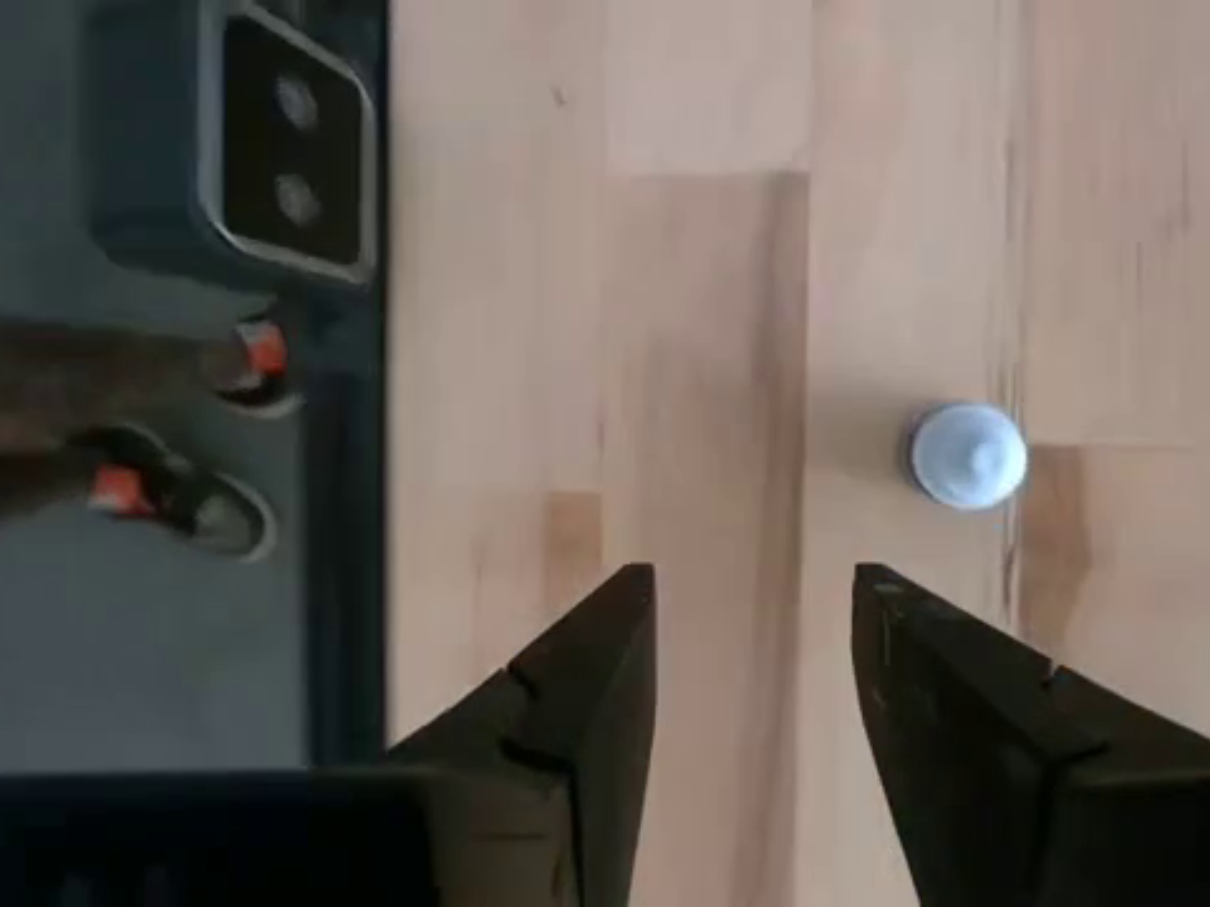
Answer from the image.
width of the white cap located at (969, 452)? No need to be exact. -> 2 cm.
